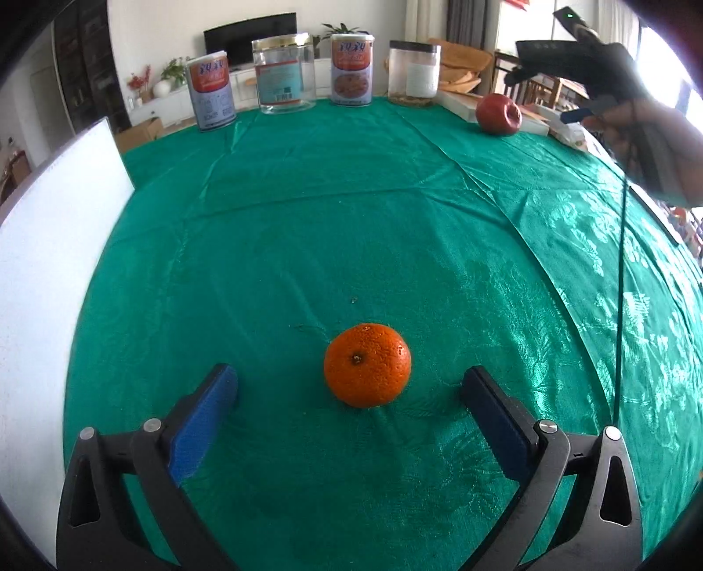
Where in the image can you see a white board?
(48, 263)

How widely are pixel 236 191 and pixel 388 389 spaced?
0.194 m

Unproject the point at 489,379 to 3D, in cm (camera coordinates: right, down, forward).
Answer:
(5.5, 3.5, 9.2)

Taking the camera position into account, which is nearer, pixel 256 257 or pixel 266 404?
pixel 266 404

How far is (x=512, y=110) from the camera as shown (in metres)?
0.265

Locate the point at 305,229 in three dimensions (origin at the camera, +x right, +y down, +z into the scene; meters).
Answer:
(-0.028, -0.039, 0.170)

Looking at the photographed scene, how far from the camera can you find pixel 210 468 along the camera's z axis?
86mm

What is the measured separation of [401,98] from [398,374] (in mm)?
438

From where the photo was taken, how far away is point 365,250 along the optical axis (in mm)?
159

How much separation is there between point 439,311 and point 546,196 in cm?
20.6

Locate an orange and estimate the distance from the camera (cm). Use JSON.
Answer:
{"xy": [367, 365], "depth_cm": 9.3}

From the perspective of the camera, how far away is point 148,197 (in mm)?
209

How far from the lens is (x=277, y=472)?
0.088 m

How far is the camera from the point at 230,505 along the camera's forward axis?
0.077 meters

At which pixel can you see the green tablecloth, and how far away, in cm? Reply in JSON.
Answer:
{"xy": [308, 219], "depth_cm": 17.6}

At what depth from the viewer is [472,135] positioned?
0.291 m

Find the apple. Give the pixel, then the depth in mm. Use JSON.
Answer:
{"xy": [499, 113], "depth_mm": 266}

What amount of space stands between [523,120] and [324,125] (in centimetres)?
35.0

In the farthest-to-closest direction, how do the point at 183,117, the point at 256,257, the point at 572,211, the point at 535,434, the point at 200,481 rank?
1. the point at 183,117
2. the point at 572,211
3. the point at 256,257
4. the point at 200,481
5. the point at 535,434

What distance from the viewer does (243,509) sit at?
0.077 meters
